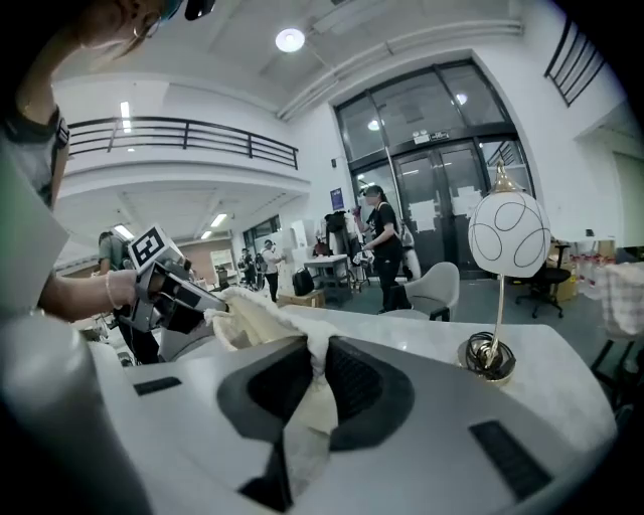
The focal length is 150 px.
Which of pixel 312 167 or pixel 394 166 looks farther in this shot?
pixel 312 167

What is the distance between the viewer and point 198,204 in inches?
114.15

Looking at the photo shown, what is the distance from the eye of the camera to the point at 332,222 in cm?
290.4

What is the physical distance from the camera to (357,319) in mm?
572

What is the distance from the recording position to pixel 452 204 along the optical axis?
6.729 feet

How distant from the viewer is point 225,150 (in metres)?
2.161

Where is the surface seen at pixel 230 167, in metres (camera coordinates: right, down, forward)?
(-1.522, -1.598, 2.104)

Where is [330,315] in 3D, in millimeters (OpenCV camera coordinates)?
(41, 235, 647)

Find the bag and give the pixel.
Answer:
[253,314]

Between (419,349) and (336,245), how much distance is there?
8.646 ft

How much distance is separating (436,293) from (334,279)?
1666 millimetres

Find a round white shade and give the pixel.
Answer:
(508, 235)

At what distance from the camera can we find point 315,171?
3.276 meters

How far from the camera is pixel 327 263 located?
2.290 m

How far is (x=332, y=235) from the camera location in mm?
2955

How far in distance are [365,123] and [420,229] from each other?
2616 mm

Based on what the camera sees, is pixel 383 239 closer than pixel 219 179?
Yes

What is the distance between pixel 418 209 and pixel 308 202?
2449mm

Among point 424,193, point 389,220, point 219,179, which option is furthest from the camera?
point 424,193
